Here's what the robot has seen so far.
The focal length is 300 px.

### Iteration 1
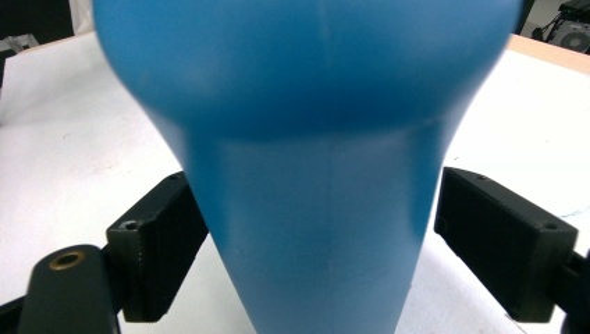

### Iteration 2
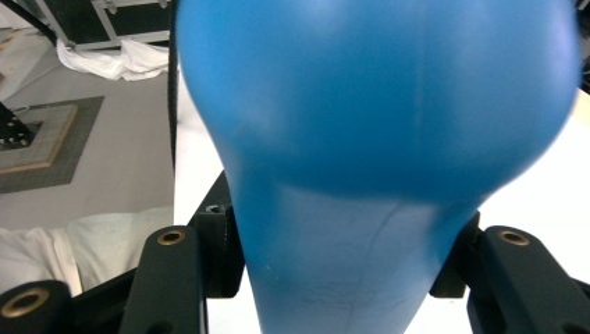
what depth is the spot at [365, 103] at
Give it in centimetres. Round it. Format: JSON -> {"answer_cm": 4}
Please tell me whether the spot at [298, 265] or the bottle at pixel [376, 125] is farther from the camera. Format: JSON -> {"answer": "spot at [298, 265]"}
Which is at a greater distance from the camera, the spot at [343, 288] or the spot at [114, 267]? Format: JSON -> {"answer": "spot at [114, 267]"}
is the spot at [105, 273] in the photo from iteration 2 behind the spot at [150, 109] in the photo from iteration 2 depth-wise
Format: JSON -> {"answer": false}
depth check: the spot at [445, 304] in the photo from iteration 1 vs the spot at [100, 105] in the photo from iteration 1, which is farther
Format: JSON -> {"answer": "spot at [100, 105] in the photo from iteration 1"}
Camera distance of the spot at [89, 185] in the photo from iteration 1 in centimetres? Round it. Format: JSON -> {"answer_cm": 24}
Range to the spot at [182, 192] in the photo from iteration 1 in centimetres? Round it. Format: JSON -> {"answer_cm": 8}
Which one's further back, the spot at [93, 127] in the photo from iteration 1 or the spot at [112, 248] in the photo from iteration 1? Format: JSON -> {"answer": "spot at [93, 127] in the photo from iteration 1"}
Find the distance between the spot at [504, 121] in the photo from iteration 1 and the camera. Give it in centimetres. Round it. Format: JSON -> {"answer_cm": 25}
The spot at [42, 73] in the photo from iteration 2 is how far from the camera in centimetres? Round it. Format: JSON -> {"answer_cm": 167}
